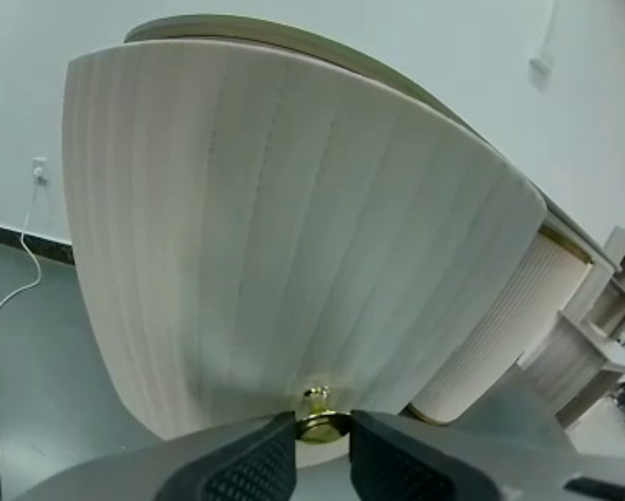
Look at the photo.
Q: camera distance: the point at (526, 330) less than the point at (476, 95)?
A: Yes.
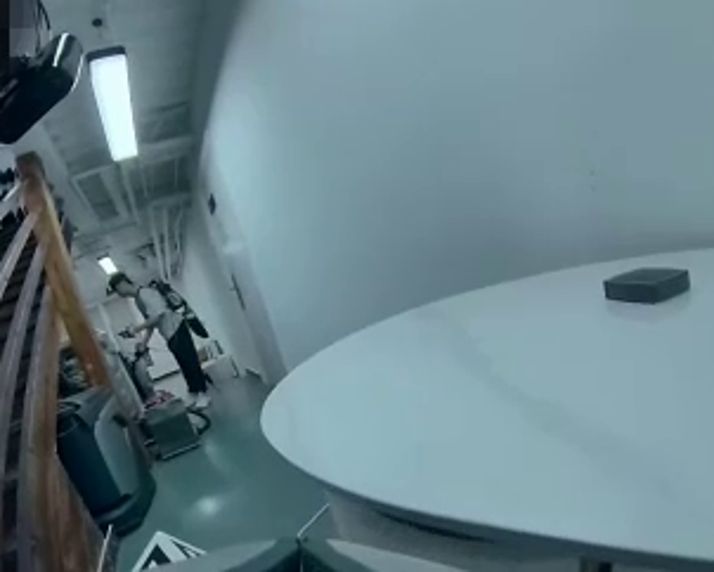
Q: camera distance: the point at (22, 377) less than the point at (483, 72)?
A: No.
